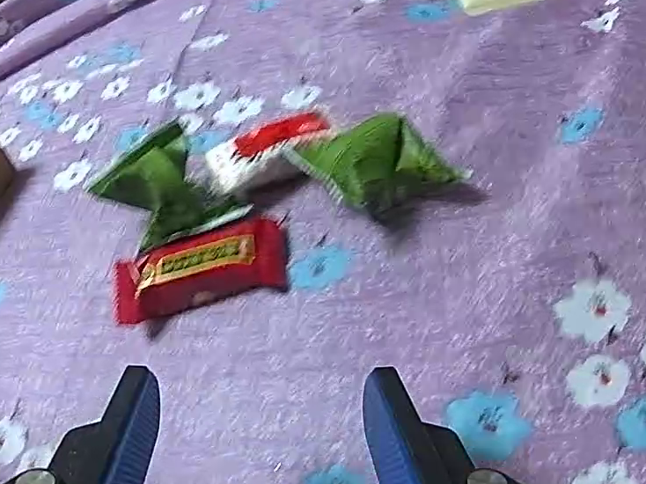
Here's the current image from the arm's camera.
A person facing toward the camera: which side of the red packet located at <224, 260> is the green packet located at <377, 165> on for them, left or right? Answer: Left.
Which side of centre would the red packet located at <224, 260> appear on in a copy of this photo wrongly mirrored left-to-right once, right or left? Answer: Right.
